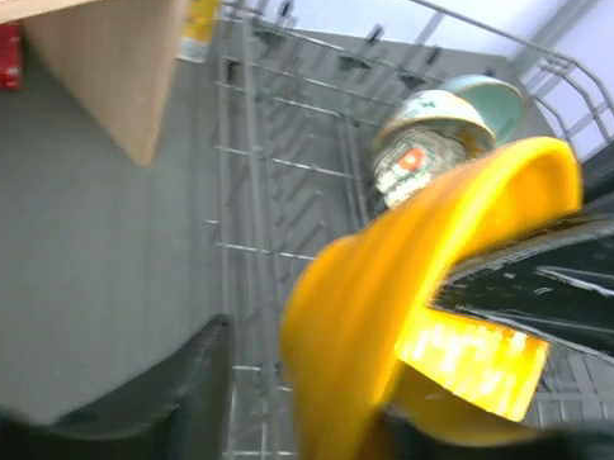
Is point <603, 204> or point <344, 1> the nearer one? Point <603, 204>.
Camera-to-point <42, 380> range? 34.7 cm.
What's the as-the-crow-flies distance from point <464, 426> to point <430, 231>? 3.4 cm.
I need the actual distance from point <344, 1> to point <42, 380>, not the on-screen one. 60.4 cm.
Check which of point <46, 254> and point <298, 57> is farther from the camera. Point <298, 57>.
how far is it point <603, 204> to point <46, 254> 39.3 cm.
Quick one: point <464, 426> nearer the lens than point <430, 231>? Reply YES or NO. YES.
